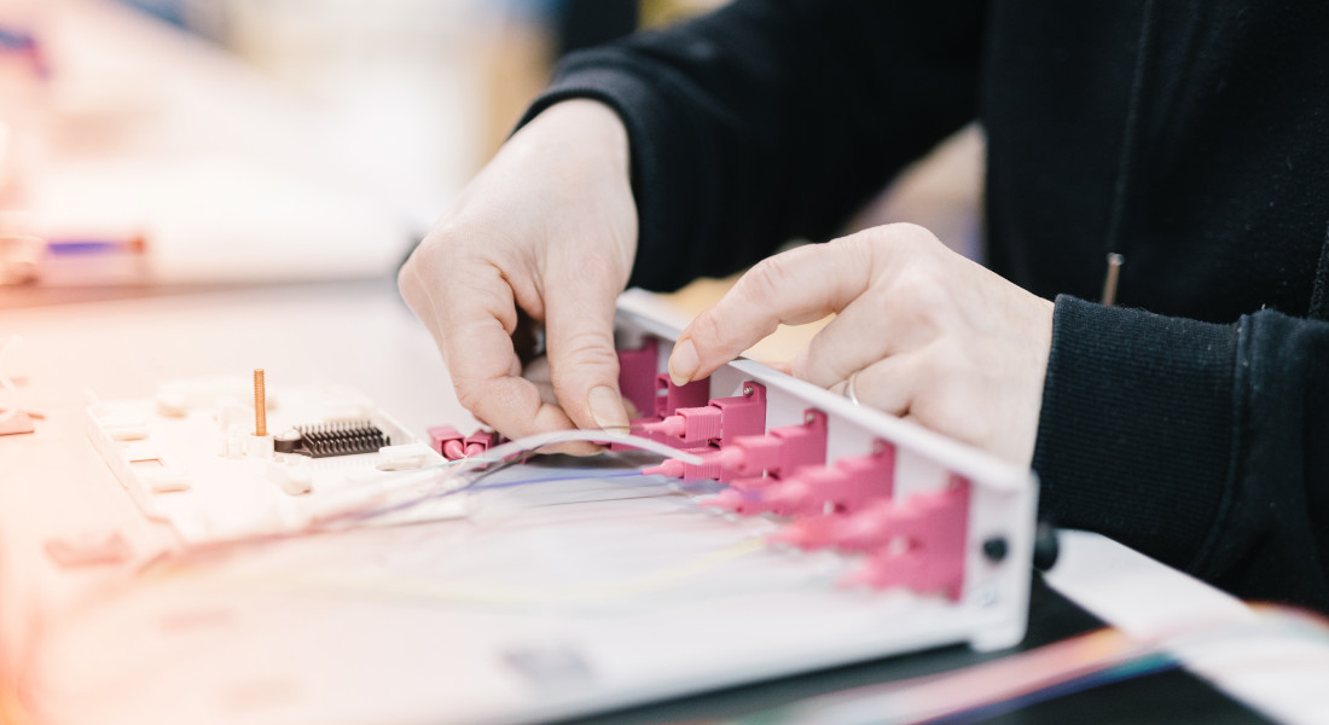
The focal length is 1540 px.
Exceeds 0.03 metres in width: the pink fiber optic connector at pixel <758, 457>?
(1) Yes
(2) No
2
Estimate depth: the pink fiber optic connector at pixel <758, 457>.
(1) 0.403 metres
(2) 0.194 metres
1
